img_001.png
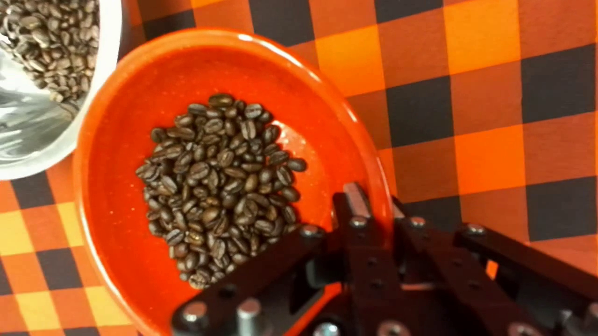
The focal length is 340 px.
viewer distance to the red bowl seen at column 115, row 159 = 20 cm
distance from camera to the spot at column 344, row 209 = 15 cm
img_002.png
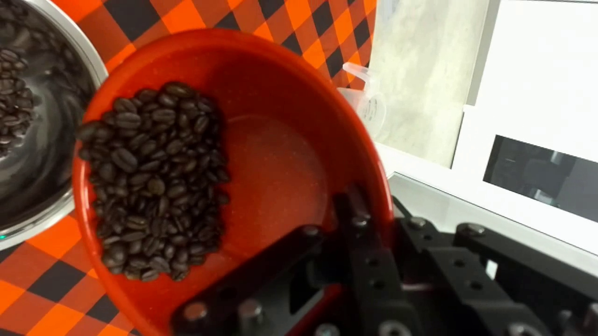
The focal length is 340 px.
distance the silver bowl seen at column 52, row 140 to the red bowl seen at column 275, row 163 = 22 cm
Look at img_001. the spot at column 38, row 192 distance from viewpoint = 30 cm
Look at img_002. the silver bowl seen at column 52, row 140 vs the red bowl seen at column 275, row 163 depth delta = 9 cm
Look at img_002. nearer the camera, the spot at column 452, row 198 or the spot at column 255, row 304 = the spot at column 255, row 304
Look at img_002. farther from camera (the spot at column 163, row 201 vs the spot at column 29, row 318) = the spot at column 29, row 318
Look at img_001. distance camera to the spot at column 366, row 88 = 23 cm
